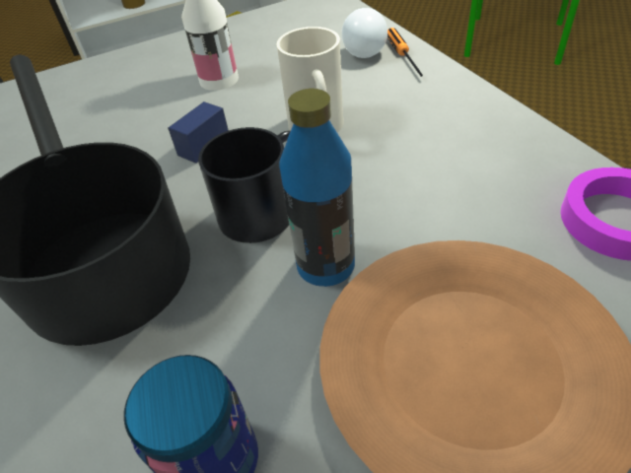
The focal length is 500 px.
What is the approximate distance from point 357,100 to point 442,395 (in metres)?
0.423

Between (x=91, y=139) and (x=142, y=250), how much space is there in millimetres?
327

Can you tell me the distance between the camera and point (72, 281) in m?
0.380

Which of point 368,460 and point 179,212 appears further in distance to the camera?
point 179,212

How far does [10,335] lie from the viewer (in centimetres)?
45.6

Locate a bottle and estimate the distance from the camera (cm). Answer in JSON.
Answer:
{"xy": [318, 191], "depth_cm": 37.9}

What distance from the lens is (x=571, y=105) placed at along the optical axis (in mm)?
1953

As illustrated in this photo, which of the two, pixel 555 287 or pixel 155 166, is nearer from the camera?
pixel 555 287

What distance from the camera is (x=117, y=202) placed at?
537mm

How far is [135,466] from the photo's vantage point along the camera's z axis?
367 millimetres

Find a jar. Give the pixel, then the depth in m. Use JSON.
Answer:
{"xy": [189, 420], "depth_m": 0.284}

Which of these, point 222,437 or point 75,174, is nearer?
point 222,437

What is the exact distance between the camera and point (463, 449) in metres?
0.352

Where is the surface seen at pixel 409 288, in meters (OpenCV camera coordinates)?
(0.083, 0.046, 0.445)

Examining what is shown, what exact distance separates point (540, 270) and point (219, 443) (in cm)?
30.6

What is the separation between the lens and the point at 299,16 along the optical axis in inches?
34.05

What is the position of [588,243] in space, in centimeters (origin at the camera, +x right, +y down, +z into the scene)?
(25.4, 0.7, 46.9)

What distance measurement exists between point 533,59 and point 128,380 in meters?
2.292

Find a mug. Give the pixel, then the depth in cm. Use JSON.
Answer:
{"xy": [312, 66], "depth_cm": 54.8}

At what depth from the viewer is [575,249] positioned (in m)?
0.471

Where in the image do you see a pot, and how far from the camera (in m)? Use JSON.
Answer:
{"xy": [80, 227], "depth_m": 0.540}
